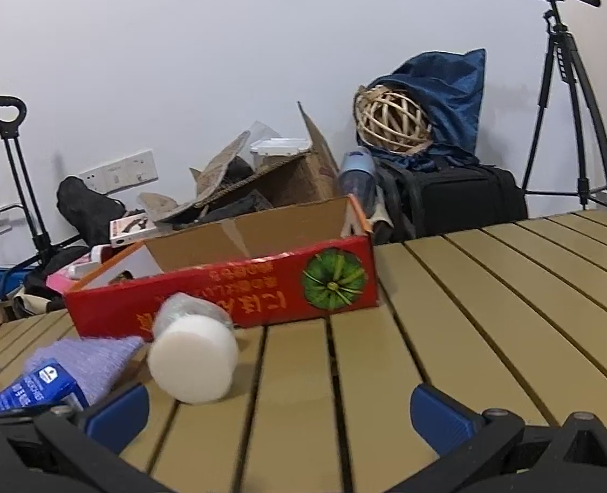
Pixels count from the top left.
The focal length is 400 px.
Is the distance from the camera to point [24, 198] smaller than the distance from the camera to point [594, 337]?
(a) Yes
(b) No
(b)
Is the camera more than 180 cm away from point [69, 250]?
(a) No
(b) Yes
(a)
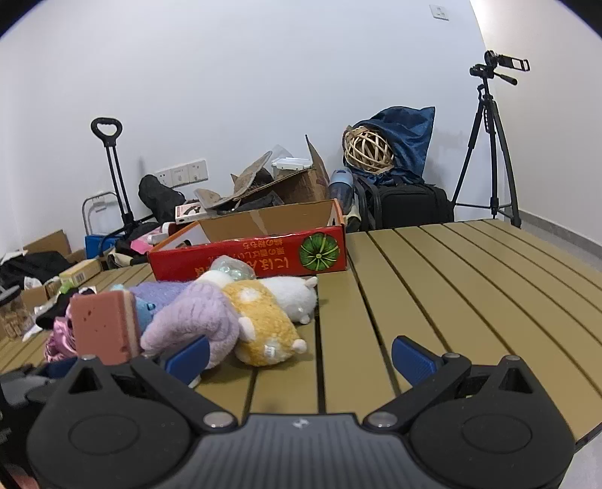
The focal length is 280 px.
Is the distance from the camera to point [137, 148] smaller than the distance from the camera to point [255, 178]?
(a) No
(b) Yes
(a)
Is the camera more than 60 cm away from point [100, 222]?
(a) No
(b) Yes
(b)
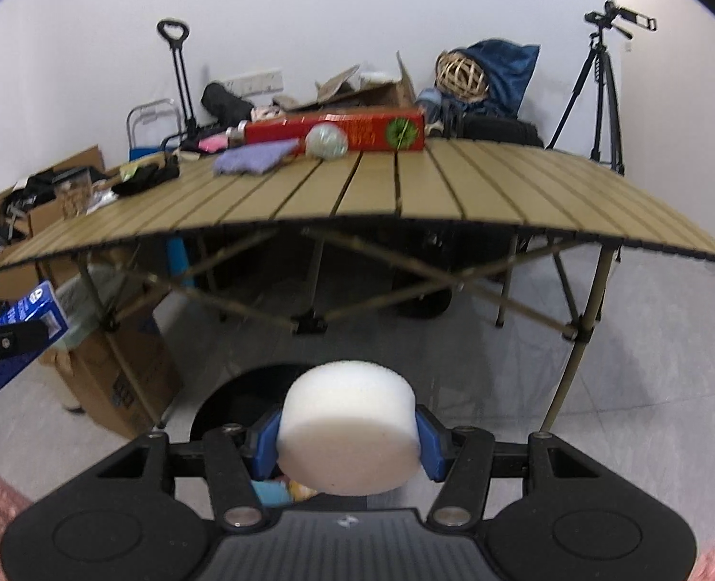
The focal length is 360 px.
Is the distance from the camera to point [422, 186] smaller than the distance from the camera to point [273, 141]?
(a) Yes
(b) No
(a)
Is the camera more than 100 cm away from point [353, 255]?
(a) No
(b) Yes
(b)
